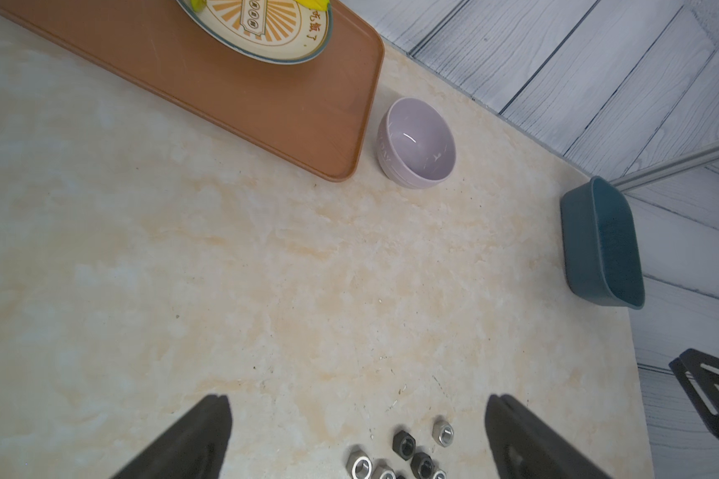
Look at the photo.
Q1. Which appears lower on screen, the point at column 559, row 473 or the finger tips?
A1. the point at column 559, row 473

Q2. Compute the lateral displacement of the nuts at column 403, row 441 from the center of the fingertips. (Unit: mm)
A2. right: 63 millimeters

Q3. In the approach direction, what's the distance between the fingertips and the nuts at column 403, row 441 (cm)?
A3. 13.1 centimeters

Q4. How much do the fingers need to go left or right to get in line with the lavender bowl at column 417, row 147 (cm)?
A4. right: 9.9 centimeters

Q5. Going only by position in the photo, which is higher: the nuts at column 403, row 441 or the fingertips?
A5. the fingertips

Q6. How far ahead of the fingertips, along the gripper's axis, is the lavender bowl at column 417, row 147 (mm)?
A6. 357 millimeters

